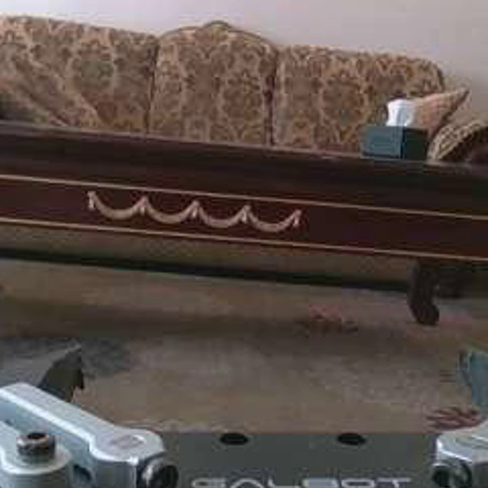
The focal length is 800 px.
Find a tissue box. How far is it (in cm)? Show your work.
Location: (391, 139)
Opposite edges: (362, 139), (428, 145)
Size in pixels = sqrt((428 - 362)^2 + (145 - 139)^2) = 66 px
Real size: about 17.2 cm
Depth = focal length * real size / size in pixels = 800 * 17.2 / 66 = 208.5 cm
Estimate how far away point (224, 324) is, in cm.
224.5
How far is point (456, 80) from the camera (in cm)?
384.5
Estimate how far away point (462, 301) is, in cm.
289.7
